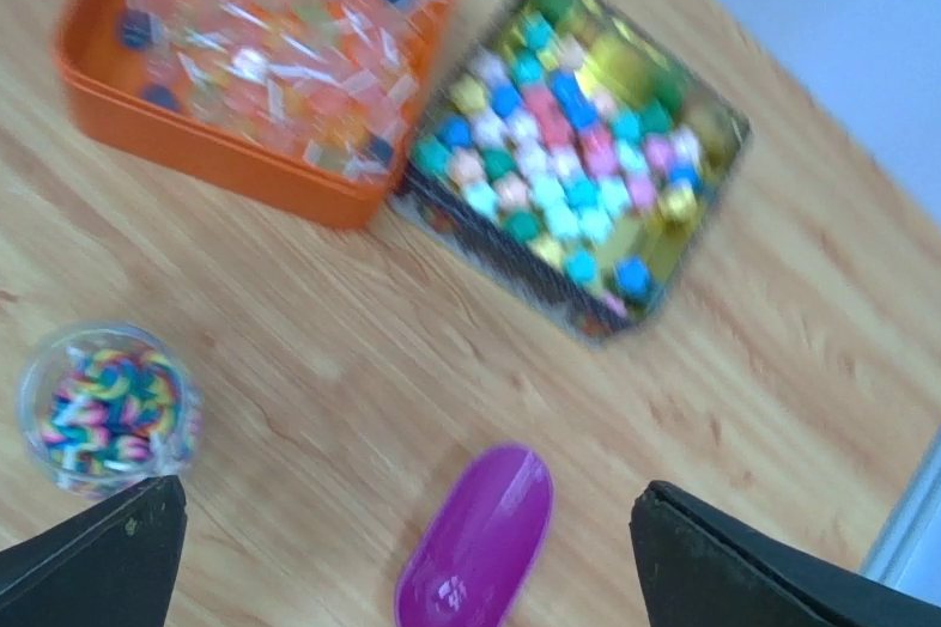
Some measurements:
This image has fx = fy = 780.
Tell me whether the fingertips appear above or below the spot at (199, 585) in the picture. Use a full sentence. The fingertips appear above the spot at (199, 585) in the picture.
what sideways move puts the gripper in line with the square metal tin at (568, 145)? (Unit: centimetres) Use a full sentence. The arm's lateral step to align the jaws with the square metal tin at (568, 145) is 10.3 cm to the right.
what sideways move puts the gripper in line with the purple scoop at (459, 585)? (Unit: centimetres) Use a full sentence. The arm's lateral step to align the jaws with the purple scoop at (459, 585) is 2.8 cm to the right.
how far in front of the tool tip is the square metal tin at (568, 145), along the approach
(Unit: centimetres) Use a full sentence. Along the tool axis, the square metal tin at (568, 145) sits beyond the tool tip by 36.2 cm.
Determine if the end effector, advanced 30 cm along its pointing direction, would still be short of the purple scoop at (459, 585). no
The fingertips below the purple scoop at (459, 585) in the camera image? No.
